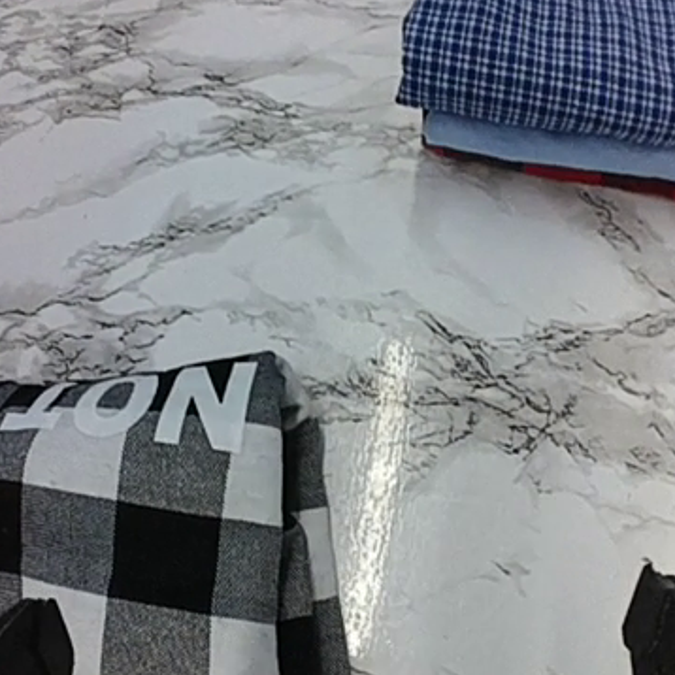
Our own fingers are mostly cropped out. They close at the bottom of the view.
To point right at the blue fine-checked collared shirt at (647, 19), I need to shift thirteen centimetres to the right and ten centimetres up.
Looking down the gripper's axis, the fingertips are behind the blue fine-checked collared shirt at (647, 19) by twenty centimetres.
